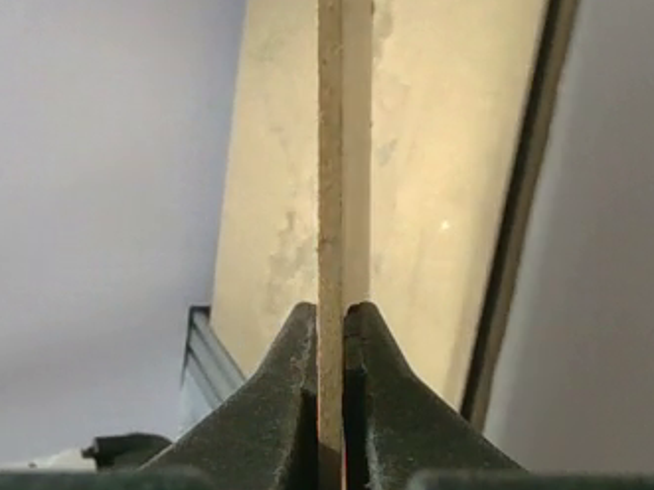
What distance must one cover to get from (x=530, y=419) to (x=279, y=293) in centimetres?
33.9

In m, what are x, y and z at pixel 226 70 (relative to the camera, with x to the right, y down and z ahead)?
(-0.101, -0.176, 0.860)

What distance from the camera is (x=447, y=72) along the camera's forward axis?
478 mm

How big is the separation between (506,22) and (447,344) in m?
0.17

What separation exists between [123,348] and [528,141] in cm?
62.5

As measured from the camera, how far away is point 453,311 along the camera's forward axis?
0.47 m

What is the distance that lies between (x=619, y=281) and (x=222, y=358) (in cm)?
55.1

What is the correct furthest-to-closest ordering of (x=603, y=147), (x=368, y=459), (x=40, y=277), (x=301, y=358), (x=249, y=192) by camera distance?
(x=40, y=277) → (x=249, y=192) → (x=603, y=147) → (x=301, y=358) → (x=368, y=459)

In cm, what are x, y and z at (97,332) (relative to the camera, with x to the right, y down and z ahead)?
(-23.8, 9.1, 89.8)

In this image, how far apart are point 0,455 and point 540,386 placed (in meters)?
0.68

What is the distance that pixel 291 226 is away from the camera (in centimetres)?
69.3

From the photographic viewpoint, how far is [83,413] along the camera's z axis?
36.19 inches

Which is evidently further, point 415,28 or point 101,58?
point 101,58

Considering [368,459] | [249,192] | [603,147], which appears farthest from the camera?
[249,192]

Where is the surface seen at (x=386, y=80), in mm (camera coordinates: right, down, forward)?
(38, -105, 546)

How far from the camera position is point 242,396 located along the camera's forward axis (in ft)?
0.33

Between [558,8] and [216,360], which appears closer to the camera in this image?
[558,8]

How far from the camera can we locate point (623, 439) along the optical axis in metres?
0.35

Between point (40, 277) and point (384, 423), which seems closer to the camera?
point (384, 423)

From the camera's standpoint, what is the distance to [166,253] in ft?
2.95

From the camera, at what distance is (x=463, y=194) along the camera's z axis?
18.20 inches

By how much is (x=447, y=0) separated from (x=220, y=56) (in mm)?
415

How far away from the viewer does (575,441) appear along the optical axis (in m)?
0.37
